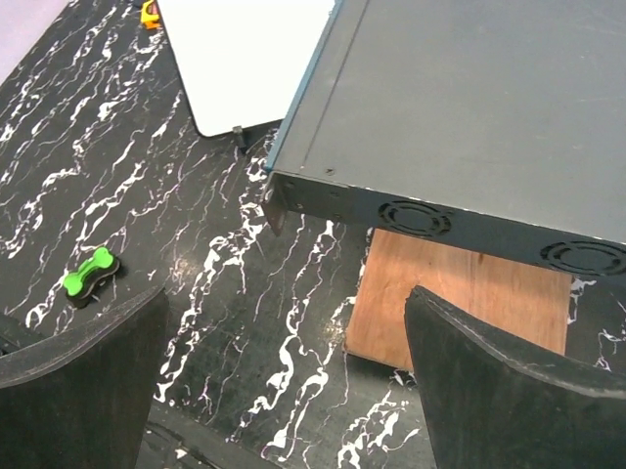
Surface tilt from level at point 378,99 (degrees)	1 degree
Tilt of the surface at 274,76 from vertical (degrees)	40 degrees
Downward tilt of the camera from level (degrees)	64 degrees
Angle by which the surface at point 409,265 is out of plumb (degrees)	89 degrees
